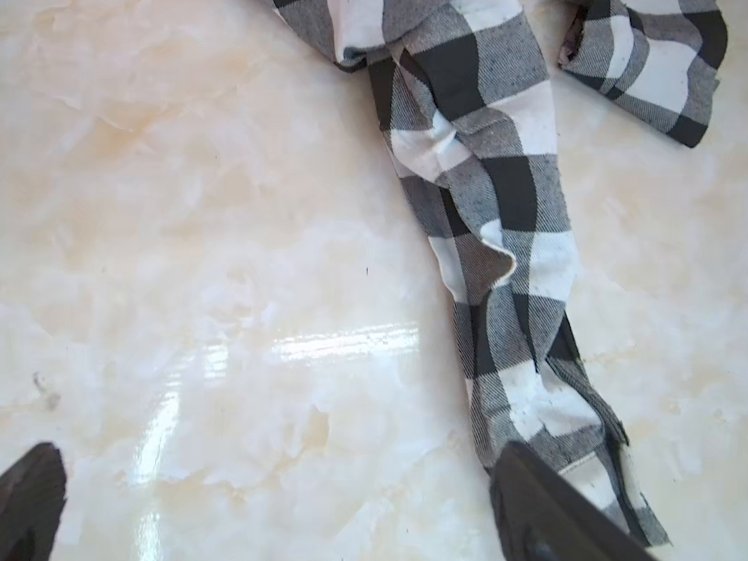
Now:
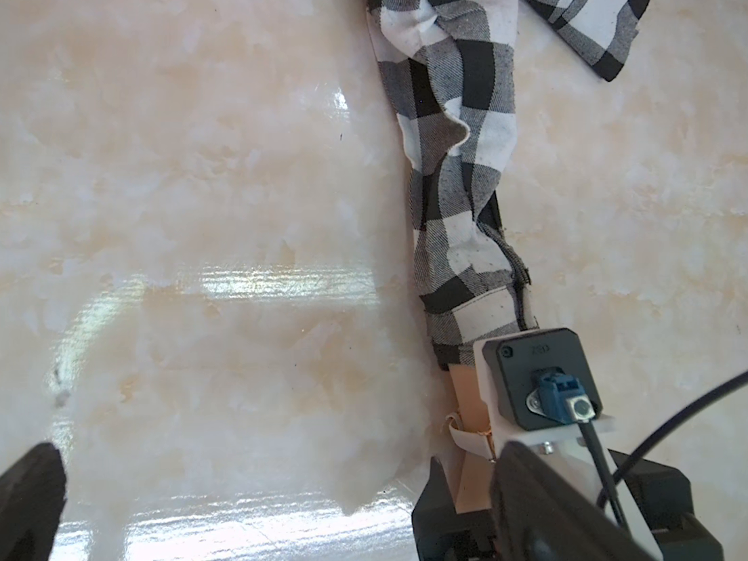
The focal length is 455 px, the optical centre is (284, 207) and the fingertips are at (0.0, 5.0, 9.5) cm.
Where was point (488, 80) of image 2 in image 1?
[528, 199]
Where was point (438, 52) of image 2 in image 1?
[461, 176]
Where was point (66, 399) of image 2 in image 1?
out of view
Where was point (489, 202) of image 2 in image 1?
[558, 333]
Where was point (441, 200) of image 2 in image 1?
[493, 347]
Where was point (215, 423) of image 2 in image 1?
out of view
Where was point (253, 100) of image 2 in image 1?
[264, 246]
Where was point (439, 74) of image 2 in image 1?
[467, 200]
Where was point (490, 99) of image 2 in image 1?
[536, 220]
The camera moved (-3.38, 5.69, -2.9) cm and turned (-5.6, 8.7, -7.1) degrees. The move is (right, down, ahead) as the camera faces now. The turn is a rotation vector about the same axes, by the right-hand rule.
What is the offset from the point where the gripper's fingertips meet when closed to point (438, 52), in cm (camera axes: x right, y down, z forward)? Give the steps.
In image 1: (461, 176)
Lens distortion: small, but non-square pixels can throw off triangulation
Depth ~ 26.8 cm
Right of the camera ~ 9.0 cm
Down from the camera ~ -8.6 cm
From the fingertips = (right, down, depth) - fingertips = (9.0, -8.6, 26.8) - (0.0, 5.0, 9.5) = (9.0, -13.6, 17.3) cm
Between the fingers? no
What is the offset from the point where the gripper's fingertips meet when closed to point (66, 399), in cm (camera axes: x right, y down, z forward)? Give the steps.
In image 1: out of view, so can't triangulate
Depth ~ 25.0 cm
Right of the camera ~ -12.0 cm
Down from the camera ~ 9.9 cm
From the fingertips = (right, down, depth) - fingertips = (-12.0, 9.9, 25.0) - (0.0, 5.0, 9.5) = (-12.0, 4.9, 15.5) cm
Between the fingers? no
